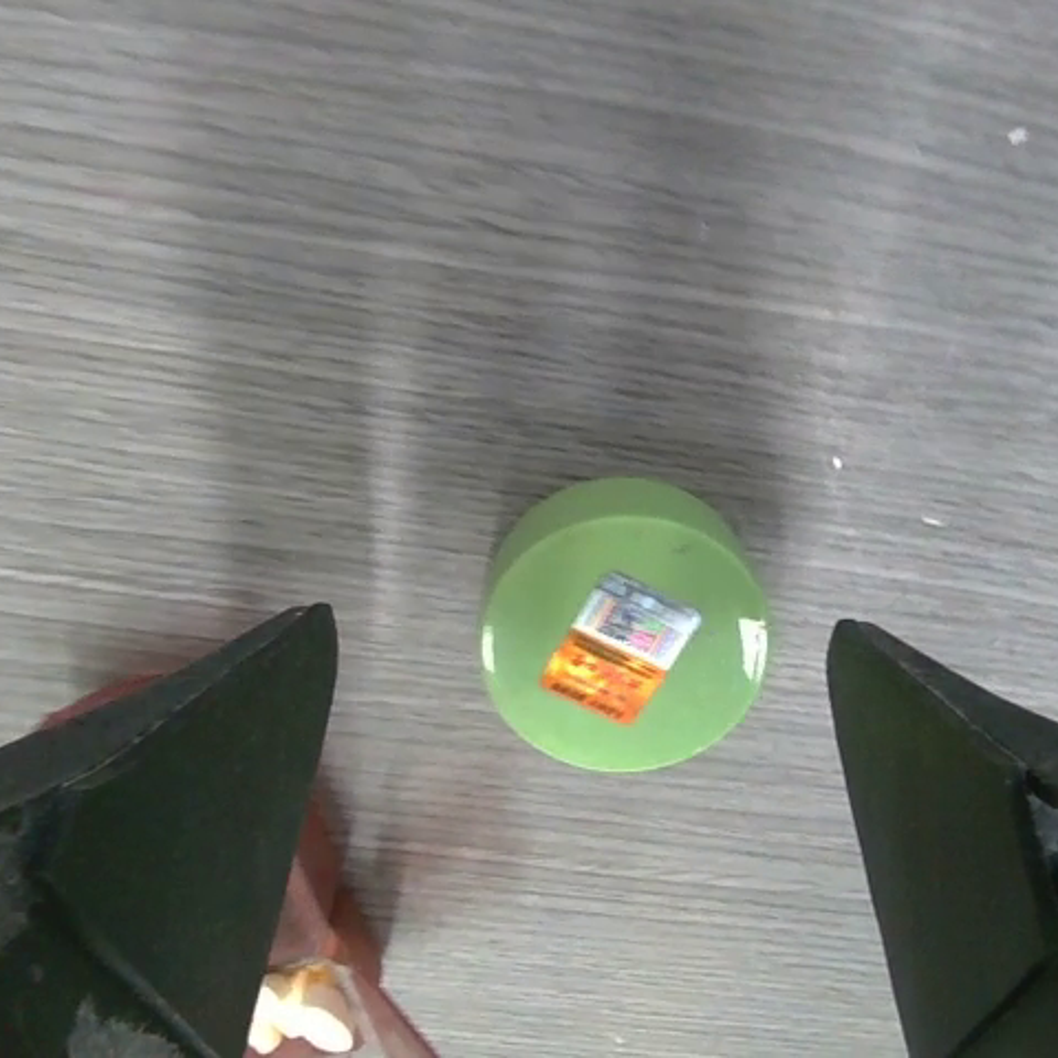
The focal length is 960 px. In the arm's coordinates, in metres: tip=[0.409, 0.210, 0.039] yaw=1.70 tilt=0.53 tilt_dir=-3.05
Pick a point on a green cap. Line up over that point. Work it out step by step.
Green cap: pixel (622, 607)
Where the gripper would land: (572, 619)
Offset right in the image ≈ 0.008 m
Offset up in the image ≈ 0.003 m
Image right, in the arm's axes = (cos(yaw), sin(yaw)) = (cos(1.70), sin(1.70)) = (-0.129, 0.992)
Image up, in the arm's axes = (-sin(yaw), cos(yaw)) = (-0.992, -0.129)
Move = offset right × image right + offset up × image up = 0.008 × (-0.129, 0.992) + 0.003 × (-0.992, -0.129) = (-0.004, 0.008) m
New position = tip + move = (0.409, 0.210) + (-0.004, 0.008) = (0.405, 0.218) m
Distance to move = √((-0.004)² + 0.008²) = 0.009 m
Lined up already (within 0.02 m)? 0.009 < 0.02, so yes
